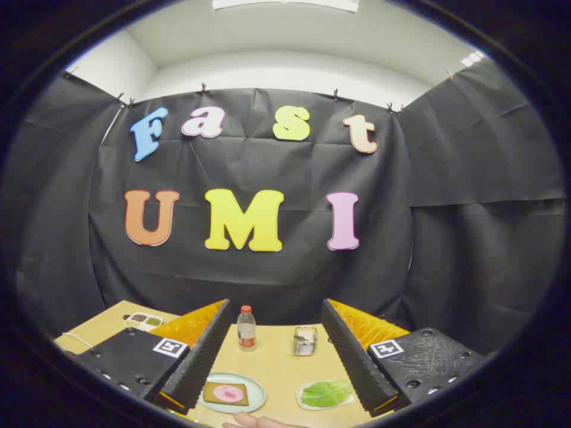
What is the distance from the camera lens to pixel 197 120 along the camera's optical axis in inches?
32.44

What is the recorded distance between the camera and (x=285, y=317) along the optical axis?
819mm

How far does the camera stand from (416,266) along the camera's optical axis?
803mm

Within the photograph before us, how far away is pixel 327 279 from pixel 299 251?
0.716 feet

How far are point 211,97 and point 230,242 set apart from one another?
0.95m

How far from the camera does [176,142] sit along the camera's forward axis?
0.81 m

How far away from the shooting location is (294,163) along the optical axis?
887 millimetres

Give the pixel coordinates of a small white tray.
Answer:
(305,403)

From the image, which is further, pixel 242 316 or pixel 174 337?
pixel 242 316

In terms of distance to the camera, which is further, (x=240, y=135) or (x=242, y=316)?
(x=240, y=135)

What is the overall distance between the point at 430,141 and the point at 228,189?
42.28 inches

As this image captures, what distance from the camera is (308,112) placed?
91.6 cm

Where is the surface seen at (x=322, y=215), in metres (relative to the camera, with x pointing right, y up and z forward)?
(0.169, -0.007, 0.877)

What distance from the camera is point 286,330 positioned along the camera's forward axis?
664 mm

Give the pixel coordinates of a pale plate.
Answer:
[256, 386]

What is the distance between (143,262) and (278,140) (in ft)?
3.19

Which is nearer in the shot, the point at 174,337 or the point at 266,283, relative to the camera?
the point at 174,337

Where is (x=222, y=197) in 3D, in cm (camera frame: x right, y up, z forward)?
(-28.6, 8.9, 83.5)

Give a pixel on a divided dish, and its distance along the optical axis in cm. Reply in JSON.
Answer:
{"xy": [144, 321], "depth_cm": 48.9}

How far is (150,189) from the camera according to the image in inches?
30.40
